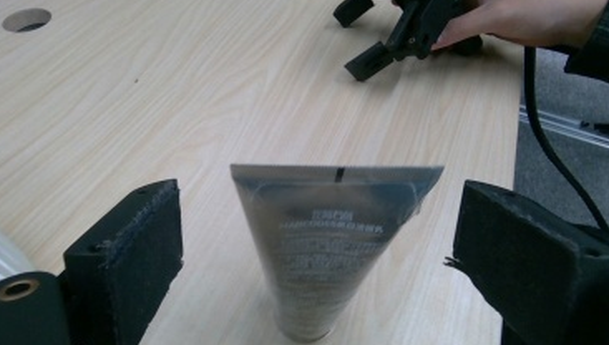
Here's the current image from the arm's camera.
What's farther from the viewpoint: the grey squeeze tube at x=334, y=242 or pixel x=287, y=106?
pixel x=287, y=106
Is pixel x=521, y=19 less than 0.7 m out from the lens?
yes
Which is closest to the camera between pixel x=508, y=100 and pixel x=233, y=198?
pixel x=233, y=198
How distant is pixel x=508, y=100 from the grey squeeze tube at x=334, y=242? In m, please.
0.318 m
